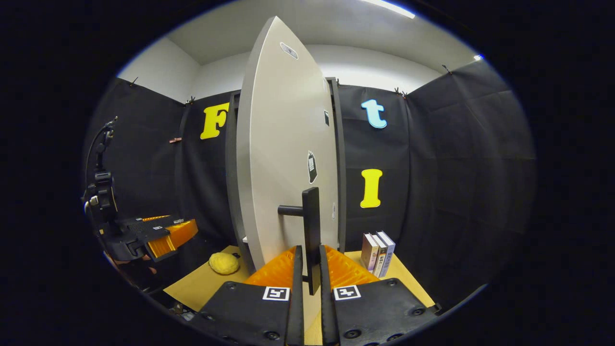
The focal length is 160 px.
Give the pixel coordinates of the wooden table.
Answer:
[202, 286]

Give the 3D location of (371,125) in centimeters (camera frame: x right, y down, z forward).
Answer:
(41.5, -38.4, 91.6)

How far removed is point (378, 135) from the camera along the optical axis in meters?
0.913

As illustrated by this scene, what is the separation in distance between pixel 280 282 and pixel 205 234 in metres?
1.031

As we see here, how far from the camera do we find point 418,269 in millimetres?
623

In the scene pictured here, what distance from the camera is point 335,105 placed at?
320 millimetres

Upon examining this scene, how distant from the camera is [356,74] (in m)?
0.968

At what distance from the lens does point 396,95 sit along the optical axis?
917mm

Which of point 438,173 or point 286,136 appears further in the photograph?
point 438,173

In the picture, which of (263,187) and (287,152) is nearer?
(263,187)

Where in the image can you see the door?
[283, 158]

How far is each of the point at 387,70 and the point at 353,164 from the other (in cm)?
110.8

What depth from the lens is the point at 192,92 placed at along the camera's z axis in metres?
0.766

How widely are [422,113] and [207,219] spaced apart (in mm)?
1624

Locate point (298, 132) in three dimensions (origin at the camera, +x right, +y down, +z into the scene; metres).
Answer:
(-0.011, -0.056, 0.167)

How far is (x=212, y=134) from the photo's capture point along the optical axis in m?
0.815

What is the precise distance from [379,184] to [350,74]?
1015mm

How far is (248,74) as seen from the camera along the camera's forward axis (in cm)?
10.0

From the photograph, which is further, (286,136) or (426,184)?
(426,184)
